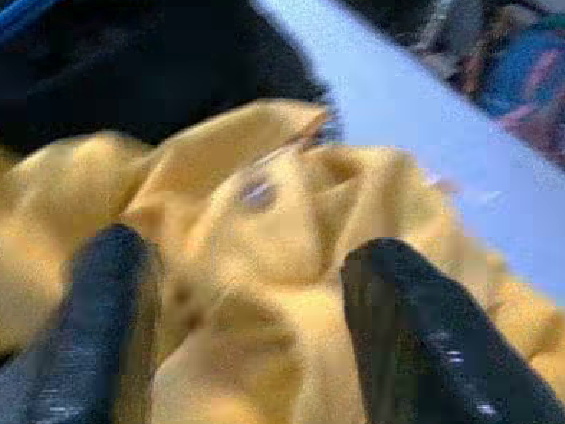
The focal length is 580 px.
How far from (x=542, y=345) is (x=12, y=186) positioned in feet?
0.607

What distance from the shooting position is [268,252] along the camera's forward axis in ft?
0.572

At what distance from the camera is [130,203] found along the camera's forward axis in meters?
0.194

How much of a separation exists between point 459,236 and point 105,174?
0.123m

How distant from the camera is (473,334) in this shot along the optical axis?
73 mm

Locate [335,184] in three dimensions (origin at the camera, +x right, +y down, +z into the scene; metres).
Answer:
(0.018, -0.009, 0.207)

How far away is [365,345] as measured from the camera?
9.6cm

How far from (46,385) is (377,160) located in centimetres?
15.5

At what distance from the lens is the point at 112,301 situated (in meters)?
0.070

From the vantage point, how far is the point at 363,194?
7.52 inches

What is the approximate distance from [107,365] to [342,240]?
128 millimetres

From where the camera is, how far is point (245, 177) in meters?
0.201

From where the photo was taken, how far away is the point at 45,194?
180 mm

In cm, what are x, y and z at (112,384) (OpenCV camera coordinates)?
(-1.8, 1.9, 6.0)

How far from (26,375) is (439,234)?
0.157 meters

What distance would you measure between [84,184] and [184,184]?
0.123ft

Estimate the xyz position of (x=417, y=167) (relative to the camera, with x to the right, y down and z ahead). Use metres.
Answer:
(0.045, -0.015, 0.204)

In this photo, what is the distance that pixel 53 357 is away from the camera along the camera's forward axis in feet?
0.200
